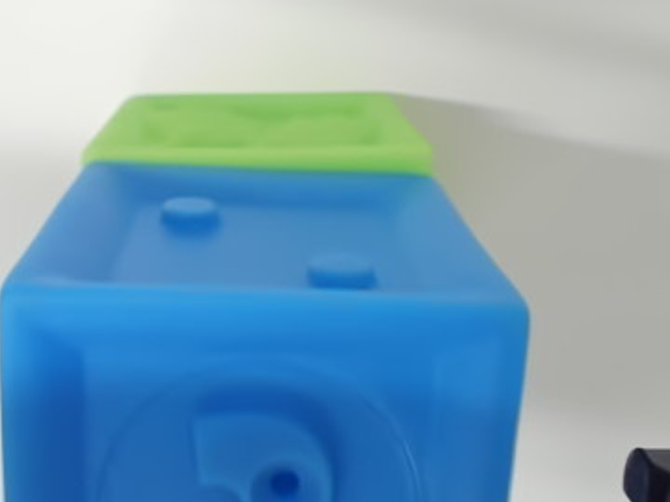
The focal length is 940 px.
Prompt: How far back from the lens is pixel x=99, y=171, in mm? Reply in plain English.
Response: Seen from the camera, pixel x=99, y=171 lies at a depth of 135 millimetres.

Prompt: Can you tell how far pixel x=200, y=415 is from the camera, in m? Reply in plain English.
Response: In this image, the depth of pixel x=200, y=415 is roughly 0.098 metres.

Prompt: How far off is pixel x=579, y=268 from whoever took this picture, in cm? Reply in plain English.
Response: Pixel x=579, y=268 sits 20.8 centimetres from the camera.

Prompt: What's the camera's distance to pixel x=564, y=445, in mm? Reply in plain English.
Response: The camera is separated from pixel x=564, y=445 by 222 millimetres.

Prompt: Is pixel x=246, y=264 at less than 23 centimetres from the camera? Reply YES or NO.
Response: YES

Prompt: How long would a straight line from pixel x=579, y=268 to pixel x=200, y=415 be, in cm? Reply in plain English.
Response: A string stretched from pixel x=579, y=268 to pixel x=200, y=415 would measure 12.9 centimetres.

